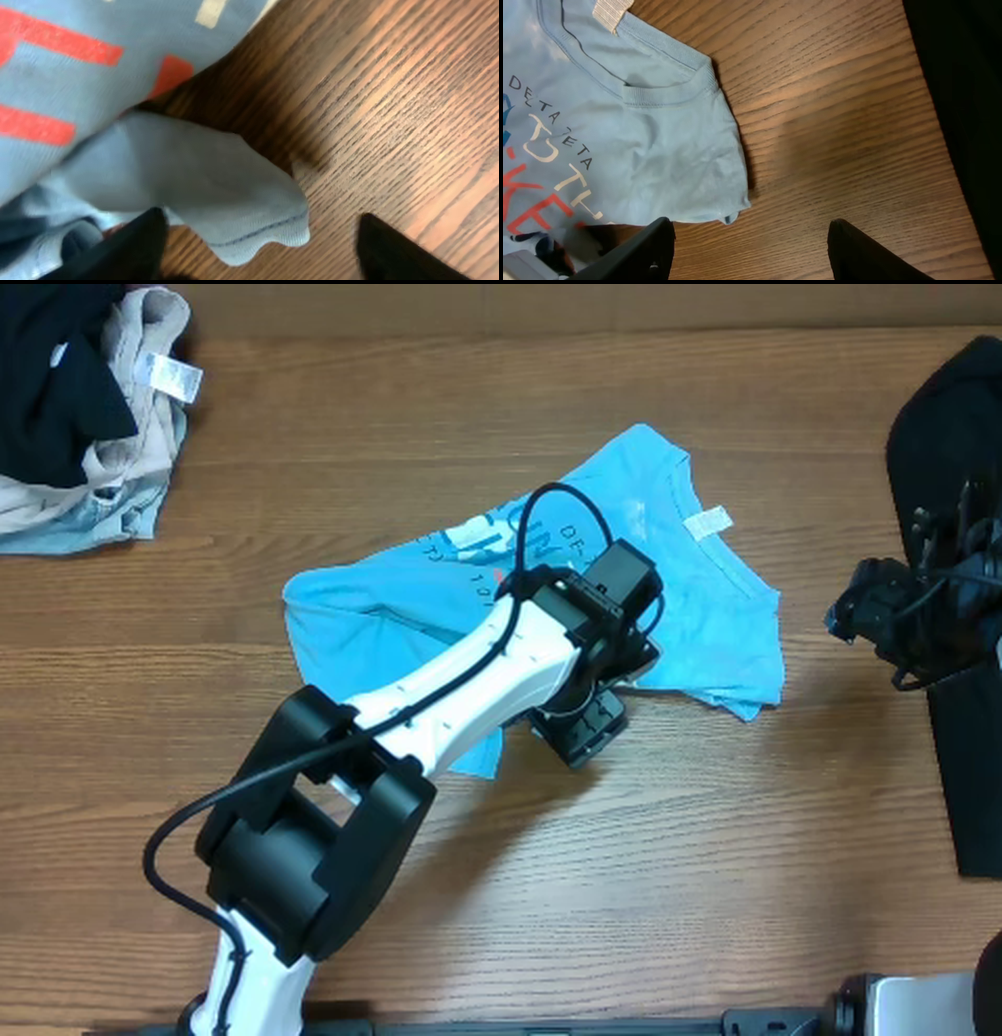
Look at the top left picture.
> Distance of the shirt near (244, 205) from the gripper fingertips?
0.3 inches, roughly.
